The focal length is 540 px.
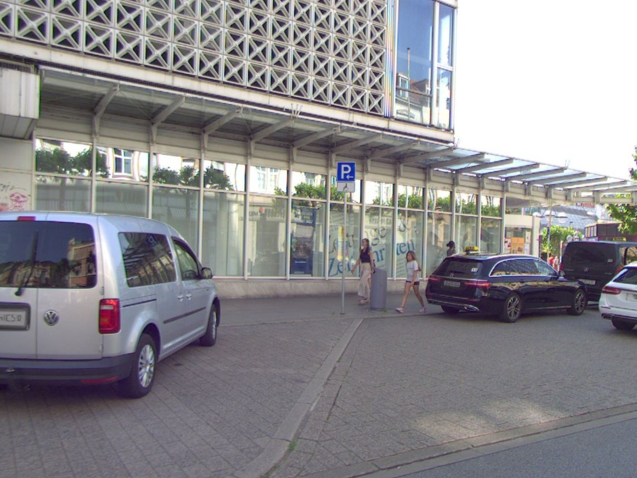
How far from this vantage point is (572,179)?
20678 mm

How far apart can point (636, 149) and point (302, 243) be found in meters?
19.4

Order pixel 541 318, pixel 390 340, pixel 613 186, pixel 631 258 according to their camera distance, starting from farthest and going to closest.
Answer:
pixel 613 186, pixel 541 318, pixel 631 258, pixel 390 340

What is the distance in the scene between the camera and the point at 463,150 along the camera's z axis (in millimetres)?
16730

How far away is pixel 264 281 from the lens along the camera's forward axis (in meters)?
14.8

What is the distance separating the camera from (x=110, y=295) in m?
4.90

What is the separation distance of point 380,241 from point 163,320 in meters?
12.5

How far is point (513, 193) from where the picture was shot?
20.7m

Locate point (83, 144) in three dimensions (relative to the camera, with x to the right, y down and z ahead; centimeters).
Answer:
(-554, -214, 1284)

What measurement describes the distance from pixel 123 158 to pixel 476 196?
472 inches

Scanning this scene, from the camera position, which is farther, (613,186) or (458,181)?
(613,186)

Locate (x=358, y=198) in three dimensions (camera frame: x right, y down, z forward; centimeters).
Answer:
(121, -119, 1675)

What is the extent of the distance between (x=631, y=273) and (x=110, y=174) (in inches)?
452

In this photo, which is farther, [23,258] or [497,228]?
[497,228]

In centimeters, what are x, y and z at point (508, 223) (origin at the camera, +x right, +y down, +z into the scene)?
(737, -60, 2098)

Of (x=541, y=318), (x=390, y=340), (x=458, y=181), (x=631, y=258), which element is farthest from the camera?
(x=458, y=181)

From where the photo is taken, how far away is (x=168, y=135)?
1360cm

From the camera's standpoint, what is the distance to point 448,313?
12.3m

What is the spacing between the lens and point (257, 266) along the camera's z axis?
1621cm

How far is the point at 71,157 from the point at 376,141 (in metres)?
8.81

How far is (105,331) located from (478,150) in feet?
44.6

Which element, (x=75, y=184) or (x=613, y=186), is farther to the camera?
(x=613, y=186)

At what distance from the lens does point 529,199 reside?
22524mm
